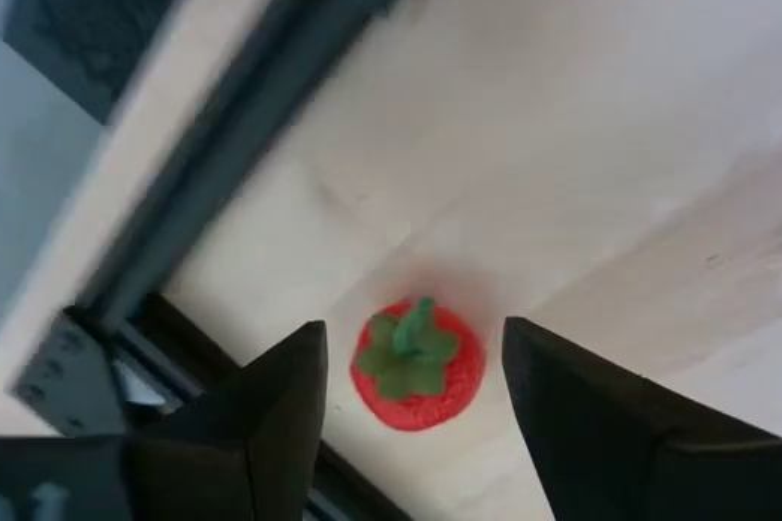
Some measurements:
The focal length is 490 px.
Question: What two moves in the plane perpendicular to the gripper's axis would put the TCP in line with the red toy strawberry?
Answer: right by 0.2 inches and down by 0.9 inches

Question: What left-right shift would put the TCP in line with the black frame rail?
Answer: left by 3.9 inches

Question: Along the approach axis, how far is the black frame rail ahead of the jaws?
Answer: roughly 2.4 inches

